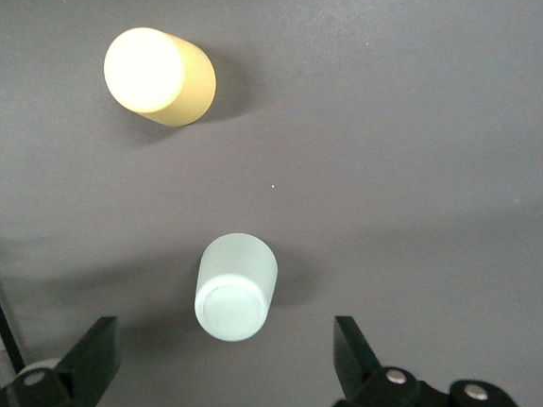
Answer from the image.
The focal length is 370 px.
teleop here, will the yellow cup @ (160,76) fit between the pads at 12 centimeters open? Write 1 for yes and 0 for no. 1
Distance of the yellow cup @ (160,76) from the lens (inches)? 9.7 inches.
